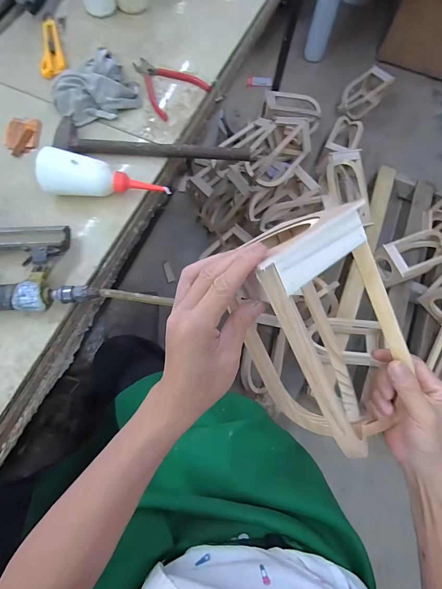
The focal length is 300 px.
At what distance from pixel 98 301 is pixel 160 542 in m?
0.33

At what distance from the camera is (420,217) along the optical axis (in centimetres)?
119.3

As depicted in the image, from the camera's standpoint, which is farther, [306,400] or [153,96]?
[306,400]

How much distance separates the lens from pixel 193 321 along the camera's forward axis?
0.717 ft

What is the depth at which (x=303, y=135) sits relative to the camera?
3.452 feet

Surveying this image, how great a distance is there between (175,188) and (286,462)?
116.1 cm

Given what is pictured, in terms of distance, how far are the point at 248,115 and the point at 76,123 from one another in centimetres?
115.0

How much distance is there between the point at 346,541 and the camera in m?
0.35

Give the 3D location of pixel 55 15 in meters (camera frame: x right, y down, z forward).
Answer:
(-0.335, -0.565, 0.609)

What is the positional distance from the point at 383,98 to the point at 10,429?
202.9 centimetres

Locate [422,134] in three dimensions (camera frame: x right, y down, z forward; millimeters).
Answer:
(1082, -859, 1610)

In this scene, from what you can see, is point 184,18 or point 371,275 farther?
point 184,18

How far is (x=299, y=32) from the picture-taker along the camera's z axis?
1554mm

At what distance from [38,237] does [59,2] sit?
1.822ft

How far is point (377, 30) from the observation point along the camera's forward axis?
1.88 metres

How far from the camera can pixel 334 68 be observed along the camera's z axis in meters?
2.01

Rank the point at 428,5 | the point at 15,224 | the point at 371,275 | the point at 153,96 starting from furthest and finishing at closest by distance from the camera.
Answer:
the point at 428,5
the point at 153,96
the point at 15,224
the point at 371,275

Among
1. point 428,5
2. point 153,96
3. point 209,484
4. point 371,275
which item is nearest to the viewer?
point 371,275

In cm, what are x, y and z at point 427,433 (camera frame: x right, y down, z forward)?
(19.6, 13.3, 28.6)

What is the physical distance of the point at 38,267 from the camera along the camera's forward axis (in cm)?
40.2

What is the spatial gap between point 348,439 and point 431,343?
3.059ft

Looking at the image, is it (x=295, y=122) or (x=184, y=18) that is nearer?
(x=184, y=18)

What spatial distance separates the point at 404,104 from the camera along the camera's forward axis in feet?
5.40
